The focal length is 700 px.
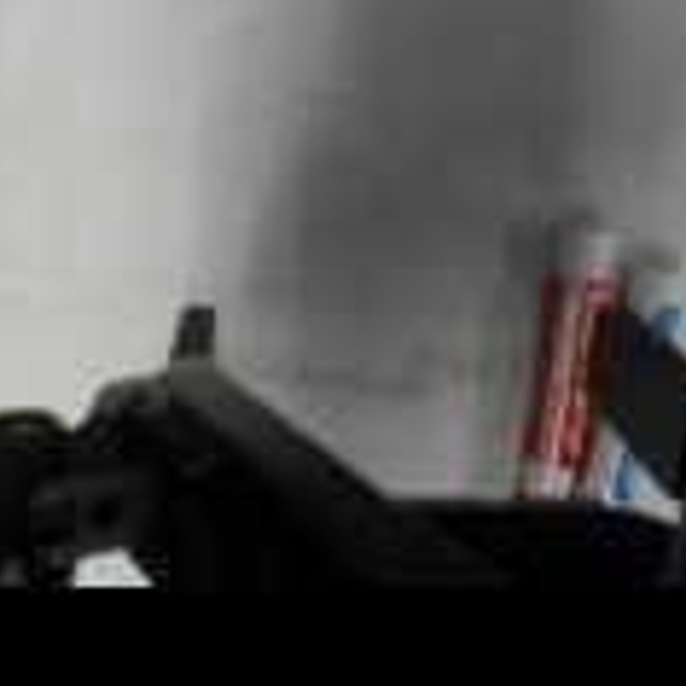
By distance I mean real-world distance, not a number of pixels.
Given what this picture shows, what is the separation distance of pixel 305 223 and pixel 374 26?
0.08 m

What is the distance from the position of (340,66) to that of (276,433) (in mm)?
190

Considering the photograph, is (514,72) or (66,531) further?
(514,72)

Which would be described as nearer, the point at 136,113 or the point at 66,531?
the point at 66,531

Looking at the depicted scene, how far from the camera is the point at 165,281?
0.864ft

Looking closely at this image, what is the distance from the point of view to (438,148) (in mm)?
256

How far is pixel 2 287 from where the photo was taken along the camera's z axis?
0.26 meters

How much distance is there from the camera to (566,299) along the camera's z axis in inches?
10.45

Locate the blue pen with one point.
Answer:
[624, 479]

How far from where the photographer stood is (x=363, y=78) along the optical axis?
0.25 metres

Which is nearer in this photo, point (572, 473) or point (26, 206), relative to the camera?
point (26, 206)

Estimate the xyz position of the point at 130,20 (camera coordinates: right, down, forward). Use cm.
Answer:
(-7.9, -12.0, 24.1)

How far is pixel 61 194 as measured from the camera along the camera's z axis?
0.25 metres

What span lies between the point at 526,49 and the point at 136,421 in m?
0.21

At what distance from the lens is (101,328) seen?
26.6 centimetres

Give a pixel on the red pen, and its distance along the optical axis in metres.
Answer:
[566, 357], 0.268 metres

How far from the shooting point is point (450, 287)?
0.27 metres

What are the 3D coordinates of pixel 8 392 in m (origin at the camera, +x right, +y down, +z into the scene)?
(-0.132, 0.020, 0.271)

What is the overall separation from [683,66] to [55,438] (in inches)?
9.83
